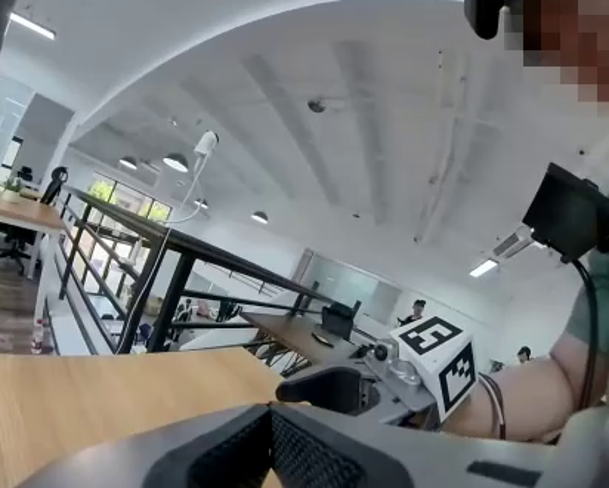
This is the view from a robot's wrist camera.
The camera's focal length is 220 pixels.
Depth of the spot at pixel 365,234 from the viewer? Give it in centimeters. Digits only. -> 640
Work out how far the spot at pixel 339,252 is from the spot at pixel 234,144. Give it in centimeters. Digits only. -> 396
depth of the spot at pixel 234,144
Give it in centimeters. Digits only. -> 508
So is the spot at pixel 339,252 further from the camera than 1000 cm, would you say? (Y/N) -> N
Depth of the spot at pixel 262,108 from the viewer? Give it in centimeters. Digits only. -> 387
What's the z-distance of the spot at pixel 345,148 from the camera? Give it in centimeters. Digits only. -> 421
